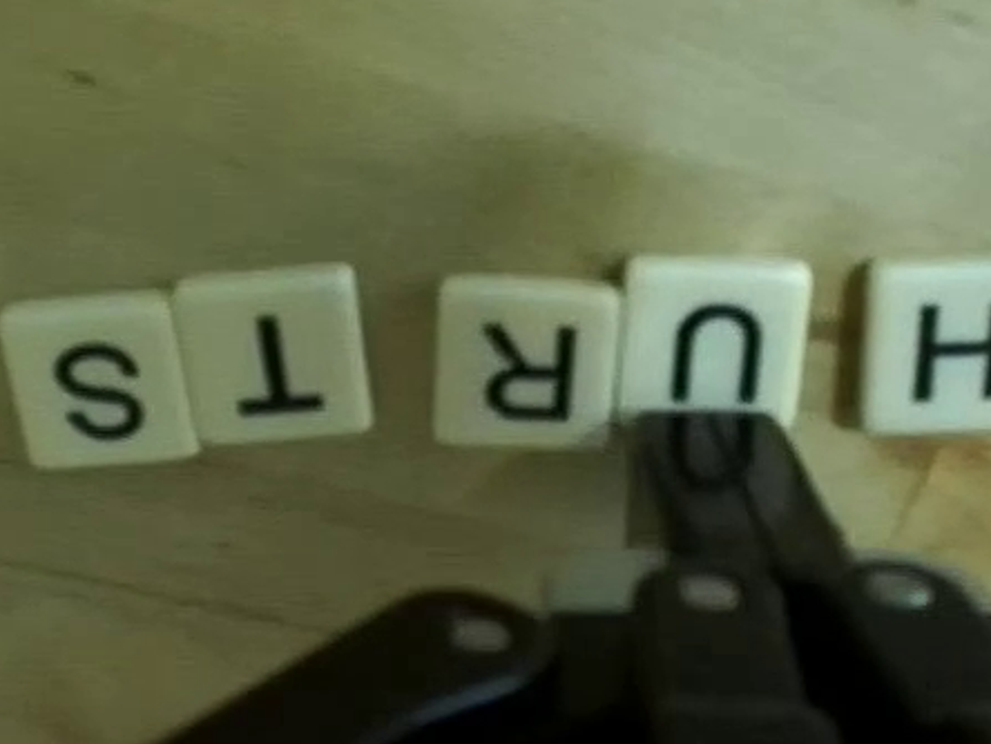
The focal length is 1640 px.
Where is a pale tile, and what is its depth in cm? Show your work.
Position in the image: (88, 342)
Edges: (13, 398), (182, 364)
Span in the image = √((182 − 13)² + (398 − 364)²) = 172 px
Real span ≈ 1.9 cm
Distance = focal length × real span ÷ span in the image = 1640 × 1.9 ÷ 172 = 18.1 cm
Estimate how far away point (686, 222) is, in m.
0.17
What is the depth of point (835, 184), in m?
0.16
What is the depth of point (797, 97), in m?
0.16
